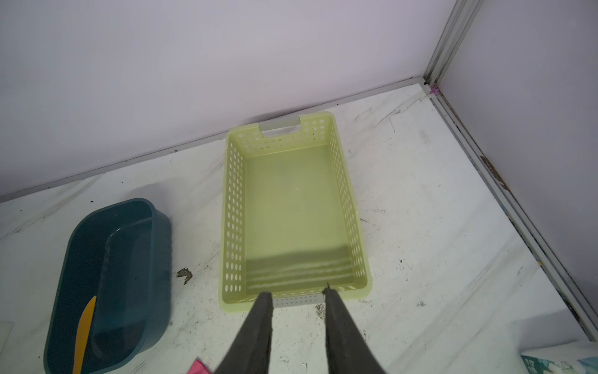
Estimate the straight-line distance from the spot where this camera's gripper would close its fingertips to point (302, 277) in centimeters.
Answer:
28.7

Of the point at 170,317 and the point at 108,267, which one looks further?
the point at 108,267

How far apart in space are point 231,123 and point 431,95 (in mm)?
486

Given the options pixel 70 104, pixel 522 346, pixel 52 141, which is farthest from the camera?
pixel 52 141

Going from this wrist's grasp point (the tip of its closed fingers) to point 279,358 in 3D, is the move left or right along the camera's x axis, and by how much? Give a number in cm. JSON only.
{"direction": "left", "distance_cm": 2.3}

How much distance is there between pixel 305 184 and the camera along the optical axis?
0.43 meters

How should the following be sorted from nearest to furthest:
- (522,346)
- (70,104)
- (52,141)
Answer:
(522,346) → (70,104) → (52,141)

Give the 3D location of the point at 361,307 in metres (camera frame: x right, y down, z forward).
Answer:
(0.105, 0.189, 0.334)

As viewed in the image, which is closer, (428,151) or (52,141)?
(428,151)

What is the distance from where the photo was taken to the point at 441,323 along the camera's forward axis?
1.027 ft

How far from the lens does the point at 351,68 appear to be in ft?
1.55

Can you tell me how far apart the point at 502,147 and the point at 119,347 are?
77.8 centimetres

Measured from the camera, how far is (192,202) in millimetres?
450

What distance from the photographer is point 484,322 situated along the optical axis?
30.7cm

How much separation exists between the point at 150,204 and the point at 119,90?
213mm

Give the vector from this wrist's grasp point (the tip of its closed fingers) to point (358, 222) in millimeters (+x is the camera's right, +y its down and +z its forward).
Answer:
(93, 6, 212)

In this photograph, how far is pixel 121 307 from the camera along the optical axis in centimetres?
37.8

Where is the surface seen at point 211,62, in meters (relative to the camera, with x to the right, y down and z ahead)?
(-0.156, -0.207, 0.394)

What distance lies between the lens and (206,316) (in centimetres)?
35.7

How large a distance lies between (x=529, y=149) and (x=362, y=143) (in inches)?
11.03

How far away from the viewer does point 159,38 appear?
1.128 feet

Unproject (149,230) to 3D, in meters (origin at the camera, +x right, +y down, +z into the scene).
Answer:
(-0.300, 0.096, 0.431)

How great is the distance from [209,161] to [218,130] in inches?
3.61

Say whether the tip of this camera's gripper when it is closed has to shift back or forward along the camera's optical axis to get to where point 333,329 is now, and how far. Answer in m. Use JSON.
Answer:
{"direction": "back", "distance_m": 0.024}

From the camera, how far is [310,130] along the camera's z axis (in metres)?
0.42

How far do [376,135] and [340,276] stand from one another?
28.2 centimetres

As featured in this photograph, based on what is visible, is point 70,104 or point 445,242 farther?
point 70,104
